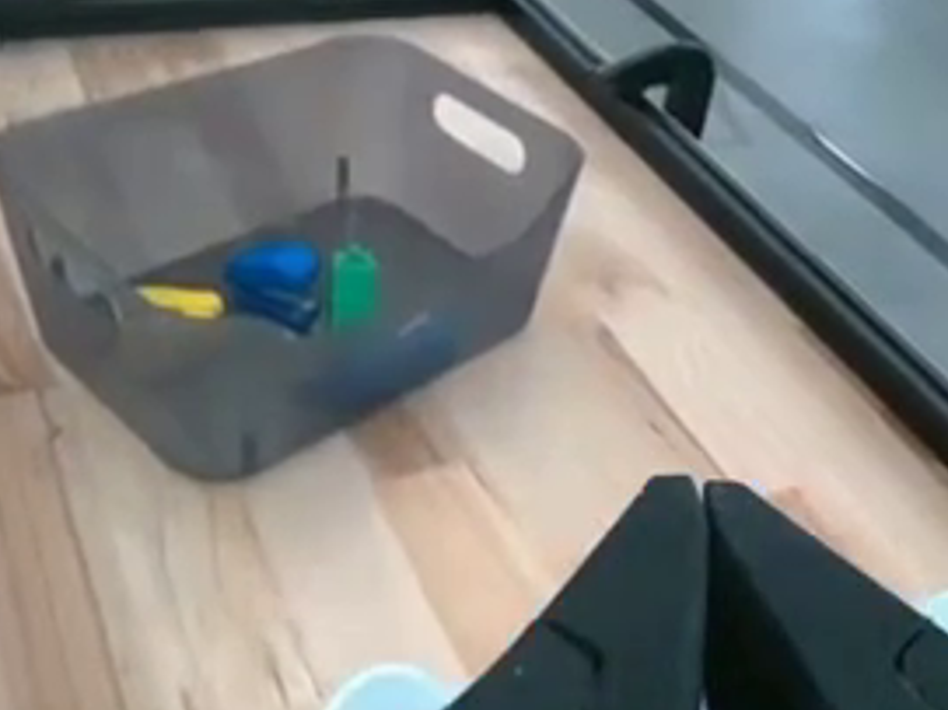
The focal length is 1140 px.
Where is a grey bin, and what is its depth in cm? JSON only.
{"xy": [159, 180], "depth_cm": 46.7}
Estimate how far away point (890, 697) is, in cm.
6.4
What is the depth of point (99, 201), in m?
0.447
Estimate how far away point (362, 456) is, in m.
0.424
